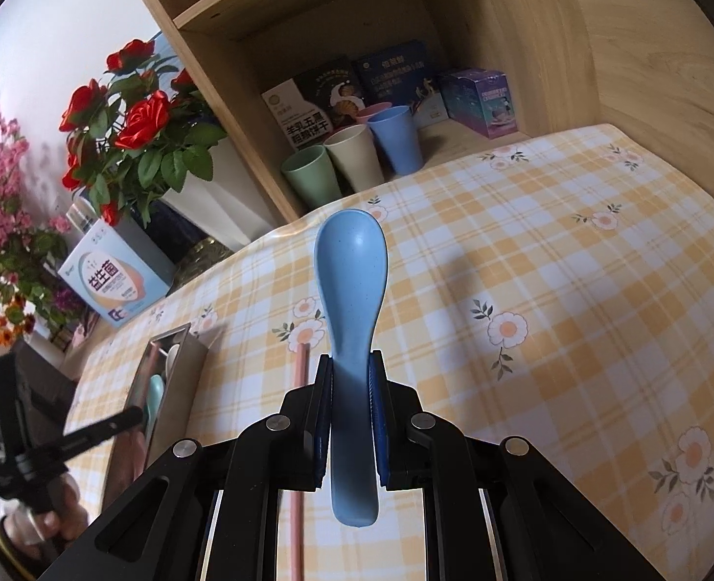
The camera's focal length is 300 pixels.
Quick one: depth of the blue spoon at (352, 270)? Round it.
Approx. 6in
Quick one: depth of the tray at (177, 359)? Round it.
Approx. 11in
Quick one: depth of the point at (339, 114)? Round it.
Approx. 20in
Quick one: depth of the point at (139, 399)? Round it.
Approx. 11in
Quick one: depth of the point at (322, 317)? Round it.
Approx. 11in
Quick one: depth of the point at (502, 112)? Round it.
Approx. 16in
